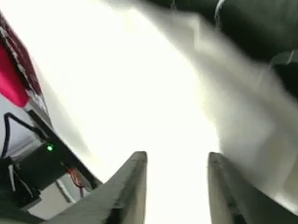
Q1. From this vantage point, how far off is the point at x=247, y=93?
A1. 12.4 centimeters.

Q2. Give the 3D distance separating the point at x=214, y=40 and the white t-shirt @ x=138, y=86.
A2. 5.4 centimeters.

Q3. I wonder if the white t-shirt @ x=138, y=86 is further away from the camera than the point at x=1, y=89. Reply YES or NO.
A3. NO.

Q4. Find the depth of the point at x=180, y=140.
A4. 17.0 centimeters.

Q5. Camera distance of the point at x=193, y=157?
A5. 16.9 centimeters.

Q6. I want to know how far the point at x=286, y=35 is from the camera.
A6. 11.3 centimeters.

